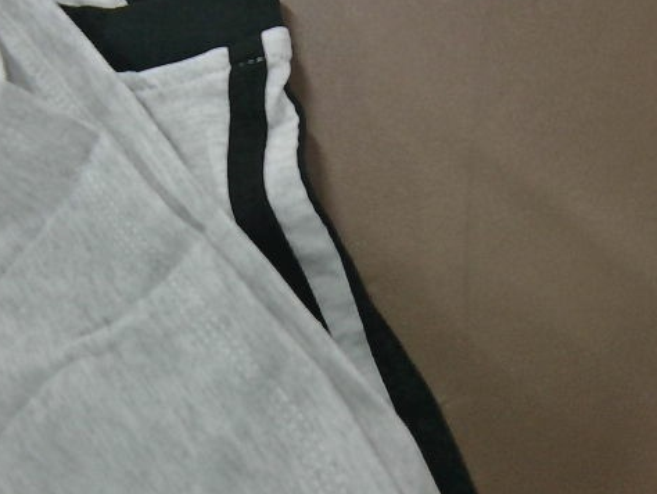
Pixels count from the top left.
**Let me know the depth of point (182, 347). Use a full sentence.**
The camera is separated from point (182, 347) by 18.1 centimetres.

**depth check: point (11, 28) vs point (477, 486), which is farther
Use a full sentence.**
Of point (11, 28) and point (477, 486), the more remote from the camera is point (11, 28).

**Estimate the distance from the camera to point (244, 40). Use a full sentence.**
The distance between the lens and point (244, 40) is 18.2 centimetres.

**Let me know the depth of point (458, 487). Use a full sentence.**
As far as I can tell, point (458, 487) is 16.9 centimetres from the camera.

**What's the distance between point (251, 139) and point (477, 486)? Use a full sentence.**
The vector from point (251, 139) to point (477, 486) has a length of 11.1 centimetres.

